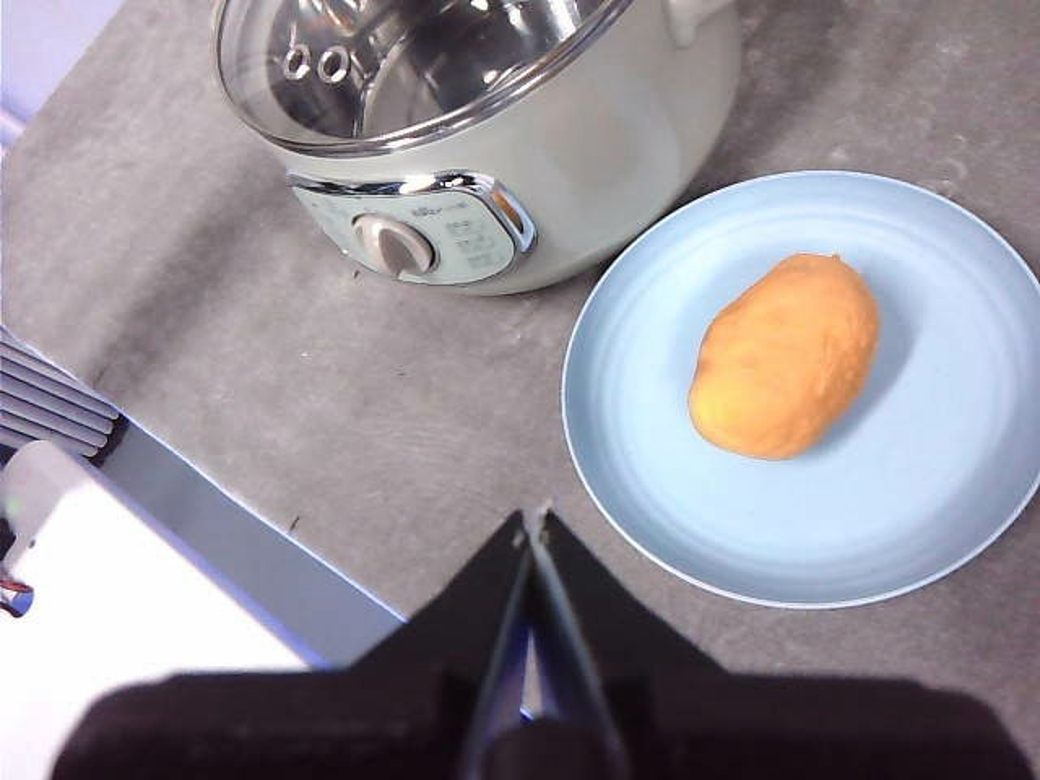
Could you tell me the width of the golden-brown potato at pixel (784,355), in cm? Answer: Around 6.2cm, I'd say.
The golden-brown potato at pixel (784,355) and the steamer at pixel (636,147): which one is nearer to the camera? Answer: The golden-brown potato is closest.
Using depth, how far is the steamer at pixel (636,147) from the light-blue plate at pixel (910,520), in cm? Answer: It comes to 19.3cm.
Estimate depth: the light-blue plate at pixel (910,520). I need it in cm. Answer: Looks like 29.1cm.
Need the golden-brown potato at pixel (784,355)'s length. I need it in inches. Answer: About 3.5in, I think.
